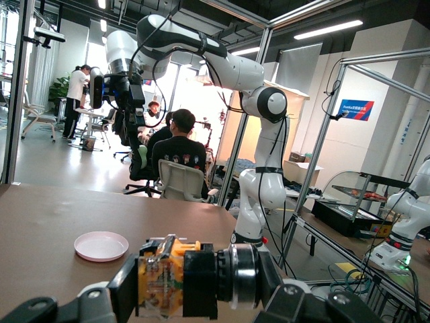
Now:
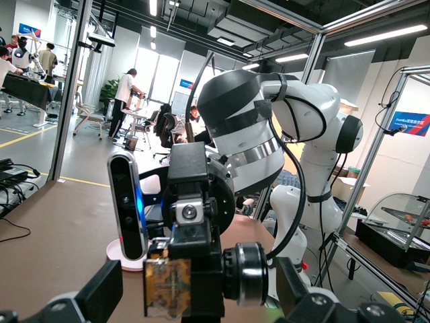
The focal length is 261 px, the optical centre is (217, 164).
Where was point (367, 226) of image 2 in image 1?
[321, 204]
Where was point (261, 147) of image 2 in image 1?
moved
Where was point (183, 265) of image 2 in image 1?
moved
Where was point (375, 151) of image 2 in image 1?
[323, 136]
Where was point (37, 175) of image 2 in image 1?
out of view
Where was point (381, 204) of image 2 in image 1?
[331, 182]
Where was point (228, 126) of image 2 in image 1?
moved
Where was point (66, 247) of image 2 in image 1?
[31, 247]
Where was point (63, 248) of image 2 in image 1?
[27, 248]
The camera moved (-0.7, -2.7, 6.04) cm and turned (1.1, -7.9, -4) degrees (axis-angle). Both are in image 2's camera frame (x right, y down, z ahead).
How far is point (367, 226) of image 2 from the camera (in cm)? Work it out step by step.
Same point in image 1: (321, 204)
Lens distortion: small
Without the rotation = (321, 204) rotated by (-1.1, 7.9, 4) degrees = (362, 221)
Disparity in x = 362 - 367 = -5 px, too small to triangulate
Depth: about 188.5 cm
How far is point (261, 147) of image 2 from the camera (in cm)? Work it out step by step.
Same point in image 1: it moved, so can't triangulate
Depth: about 38.7 cm
